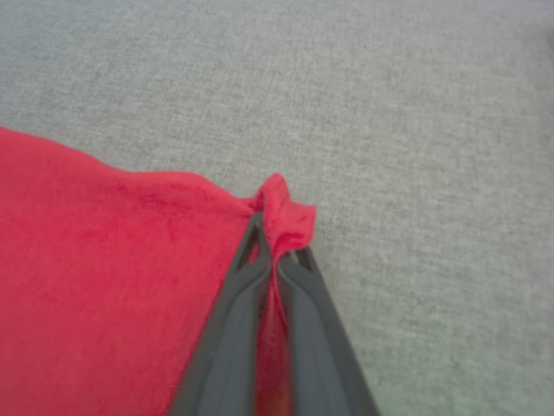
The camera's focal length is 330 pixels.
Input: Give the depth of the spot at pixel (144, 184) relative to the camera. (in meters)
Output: 0.112 m
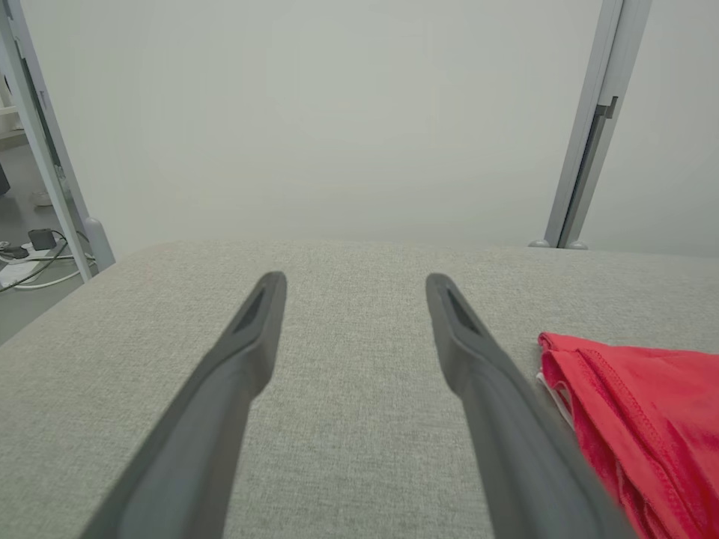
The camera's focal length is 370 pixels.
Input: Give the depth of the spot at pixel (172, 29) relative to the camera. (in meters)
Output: 0.621 m
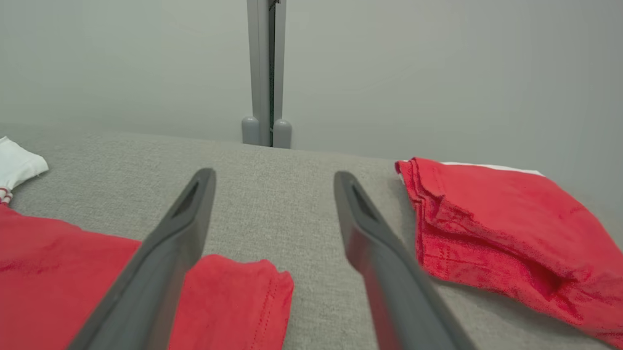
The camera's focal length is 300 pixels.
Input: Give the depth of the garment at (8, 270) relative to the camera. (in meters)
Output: 0.186 m
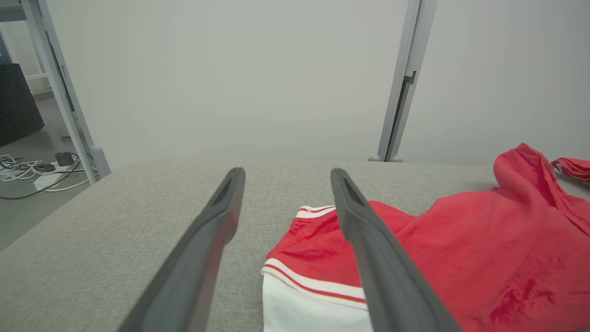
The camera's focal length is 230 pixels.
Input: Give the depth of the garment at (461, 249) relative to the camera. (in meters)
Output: 0.190 m
